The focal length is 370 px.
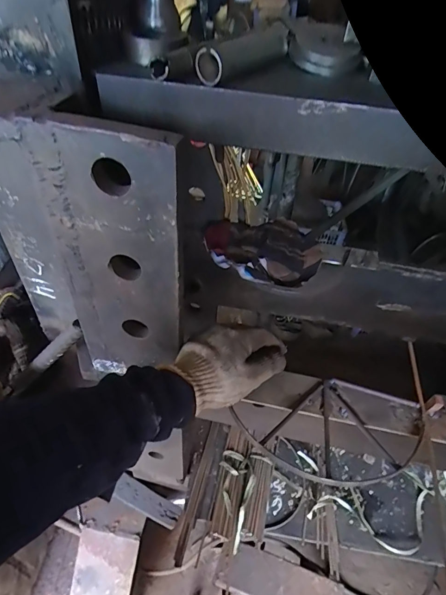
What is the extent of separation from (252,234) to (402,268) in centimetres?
26.1

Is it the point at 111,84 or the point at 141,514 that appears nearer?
the point at 111,84

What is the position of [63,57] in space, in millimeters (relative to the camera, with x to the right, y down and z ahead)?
(-138, -206, 318)

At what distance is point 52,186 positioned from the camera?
1.005 feet

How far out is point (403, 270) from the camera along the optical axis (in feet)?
2.074

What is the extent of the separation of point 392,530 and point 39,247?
0.929m

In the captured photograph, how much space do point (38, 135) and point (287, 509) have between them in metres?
0.886

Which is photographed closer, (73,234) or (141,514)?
(73,234)

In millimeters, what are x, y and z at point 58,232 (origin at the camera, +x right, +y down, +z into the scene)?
(-154, -61, 343)

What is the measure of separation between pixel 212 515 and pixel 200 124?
2.668 ft

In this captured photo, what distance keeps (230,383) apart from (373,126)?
27.2 centimetres

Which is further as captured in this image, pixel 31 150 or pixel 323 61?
pixel 323 61

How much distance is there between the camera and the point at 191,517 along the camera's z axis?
0.819 m

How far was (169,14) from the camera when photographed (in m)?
0.379

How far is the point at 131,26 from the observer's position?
36.9 centimetres

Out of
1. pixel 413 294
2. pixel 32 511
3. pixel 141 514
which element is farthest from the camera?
pixel 141 514

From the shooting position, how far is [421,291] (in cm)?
66.3

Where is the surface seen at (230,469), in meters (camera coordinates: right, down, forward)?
(0.018, 0.412, 0.881)

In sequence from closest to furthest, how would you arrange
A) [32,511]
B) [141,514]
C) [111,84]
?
[32,511], [111,84], [141,514]

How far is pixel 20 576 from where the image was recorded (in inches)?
36.01

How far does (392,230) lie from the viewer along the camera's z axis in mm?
1986

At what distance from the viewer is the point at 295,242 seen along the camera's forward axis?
0.625 meters

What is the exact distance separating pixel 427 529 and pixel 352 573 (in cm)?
40.2
